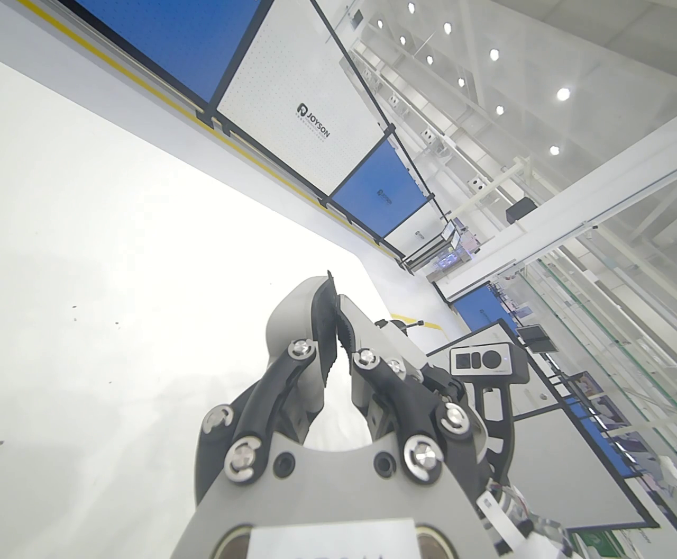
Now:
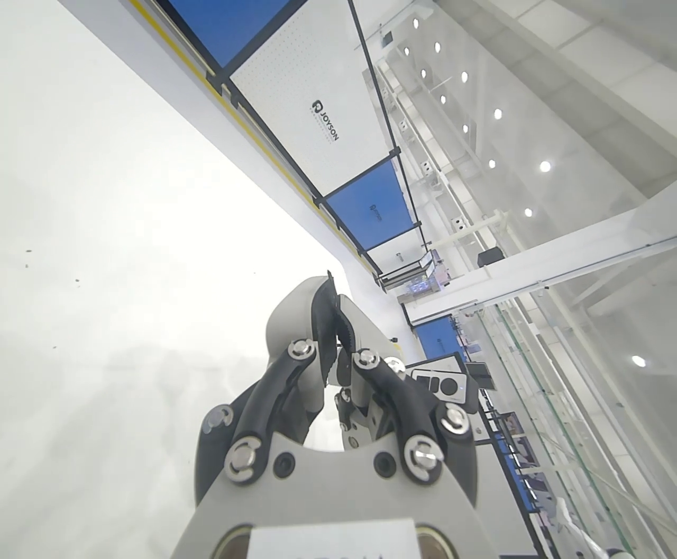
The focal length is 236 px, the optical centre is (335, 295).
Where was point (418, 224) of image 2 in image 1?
[431, 197]
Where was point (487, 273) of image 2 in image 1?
[521, 228]
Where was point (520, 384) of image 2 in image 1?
[586, 338]
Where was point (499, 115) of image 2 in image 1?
[496, 55]
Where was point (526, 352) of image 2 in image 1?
[586, 303]
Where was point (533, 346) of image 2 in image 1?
[593, 295]
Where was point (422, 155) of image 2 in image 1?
[421, 124]
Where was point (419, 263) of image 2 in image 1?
[441, 237]
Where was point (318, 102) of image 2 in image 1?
[302, 105]
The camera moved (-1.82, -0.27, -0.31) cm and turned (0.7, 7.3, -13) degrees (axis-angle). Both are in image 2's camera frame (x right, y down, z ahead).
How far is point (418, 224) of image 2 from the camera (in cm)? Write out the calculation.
Match in image 1: (431, 197)
Lens distortion: small
With the camera's turn undone = (431, 197) rotated by (-0.7, -7.3, 13) degrees = (415, 224)
Disparity in x = 415 - 418 = -3 px, too small to triangulate
Depth by eye ≈ 340.3 cm
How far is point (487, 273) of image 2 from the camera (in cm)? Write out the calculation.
Match in image 1: (521, 228)
Lens distortion: small
With the camera's turn undone = (521, 228) rotated by (-0.7, -7.3, 13) degrees = (485, 273)
Disparity in x = 485 - 487 = -2 px, too small to triangulate
Depth by eye ≈ 374.6 cm
